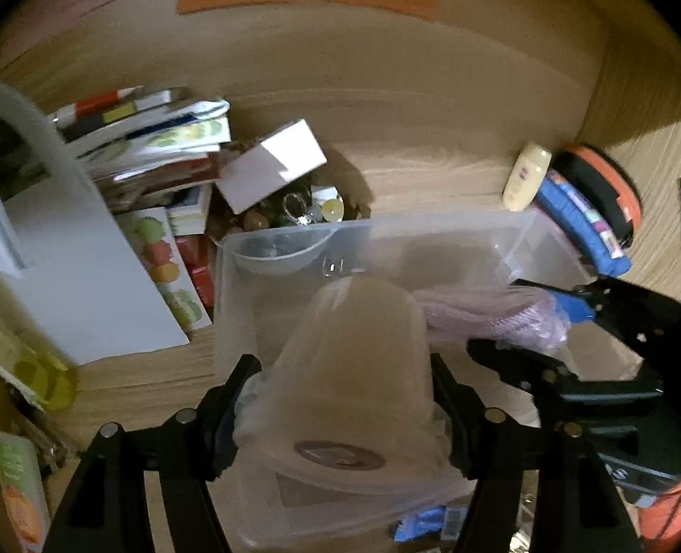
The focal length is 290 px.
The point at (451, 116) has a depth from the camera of 25 centimetres.
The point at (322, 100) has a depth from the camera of 21 centimetres.
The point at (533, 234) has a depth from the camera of 21 centimetres.
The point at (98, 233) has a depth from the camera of 10 centimetres.
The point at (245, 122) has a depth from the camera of 20 centimetres.
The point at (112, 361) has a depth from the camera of 17 centimetres.
